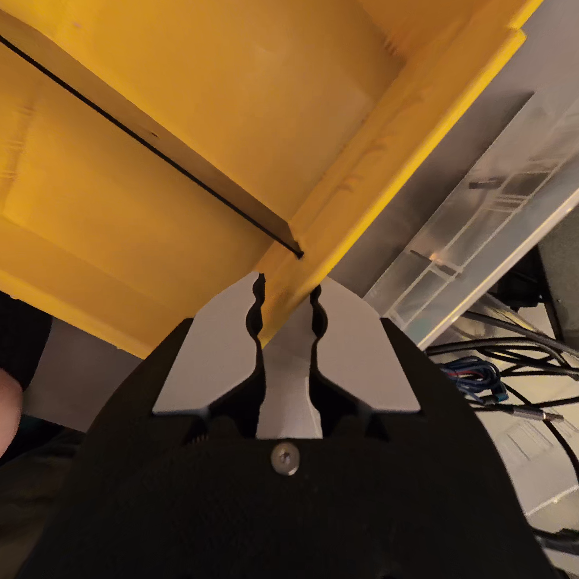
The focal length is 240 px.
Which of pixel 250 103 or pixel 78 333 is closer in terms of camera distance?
pixel 250 103

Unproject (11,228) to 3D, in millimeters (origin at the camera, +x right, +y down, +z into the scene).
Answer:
(-216, -48, 189)

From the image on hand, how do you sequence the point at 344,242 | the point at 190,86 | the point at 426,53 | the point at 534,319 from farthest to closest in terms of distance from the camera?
the point at 534,319
the point at 190,86
the point at 426,53
the point at 344,242

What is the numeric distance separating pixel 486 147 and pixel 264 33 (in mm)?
177

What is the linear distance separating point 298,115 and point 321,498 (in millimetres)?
206

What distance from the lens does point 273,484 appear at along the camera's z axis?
4.7cm

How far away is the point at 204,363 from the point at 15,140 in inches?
8.93

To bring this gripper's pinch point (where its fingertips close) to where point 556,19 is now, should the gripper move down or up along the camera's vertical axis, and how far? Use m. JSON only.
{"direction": "up", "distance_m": 0.166}

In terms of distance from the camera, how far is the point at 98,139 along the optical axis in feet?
0.567

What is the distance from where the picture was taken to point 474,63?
0.091 meters

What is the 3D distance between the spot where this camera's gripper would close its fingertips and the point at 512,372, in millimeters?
264

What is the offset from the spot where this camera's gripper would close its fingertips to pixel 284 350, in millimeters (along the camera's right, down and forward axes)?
(-4, 71, 112)

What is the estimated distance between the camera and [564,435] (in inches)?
8.24

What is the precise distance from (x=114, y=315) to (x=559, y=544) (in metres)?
0.357

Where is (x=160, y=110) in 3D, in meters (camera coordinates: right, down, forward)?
(-0.089, -0.123, 0.168)

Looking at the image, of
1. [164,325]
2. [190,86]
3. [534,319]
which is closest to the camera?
[190,86]

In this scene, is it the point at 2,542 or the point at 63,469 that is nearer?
the point at 2,542

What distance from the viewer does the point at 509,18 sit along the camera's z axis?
87mm

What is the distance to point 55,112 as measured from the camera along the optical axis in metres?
0.165

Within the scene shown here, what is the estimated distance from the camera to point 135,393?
0.067 metres

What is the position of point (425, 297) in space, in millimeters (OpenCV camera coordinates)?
(86, 5, 154)

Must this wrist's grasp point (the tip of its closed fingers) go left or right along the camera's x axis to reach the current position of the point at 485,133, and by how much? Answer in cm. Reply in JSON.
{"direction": "right", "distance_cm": 14.7}

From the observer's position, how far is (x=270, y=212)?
0.188 metres

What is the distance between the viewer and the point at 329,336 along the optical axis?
0.283 ft

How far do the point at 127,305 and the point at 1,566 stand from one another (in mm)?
304

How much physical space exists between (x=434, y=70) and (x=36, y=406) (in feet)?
1.513
